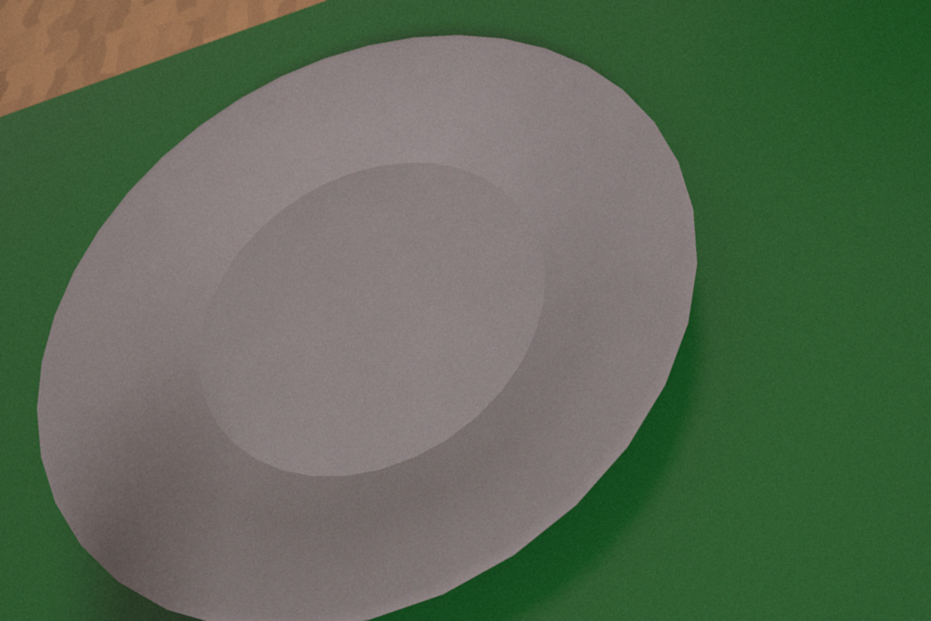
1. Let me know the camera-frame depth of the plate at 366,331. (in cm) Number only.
24.2
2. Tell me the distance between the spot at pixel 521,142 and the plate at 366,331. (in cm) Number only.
8.1
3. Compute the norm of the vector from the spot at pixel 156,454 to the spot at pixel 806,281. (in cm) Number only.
19.2
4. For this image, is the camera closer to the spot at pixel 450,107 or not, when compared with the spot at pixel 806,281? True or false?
False
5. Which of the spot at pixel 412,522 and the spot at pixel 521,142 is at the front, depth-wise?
spot at pixel 412,522
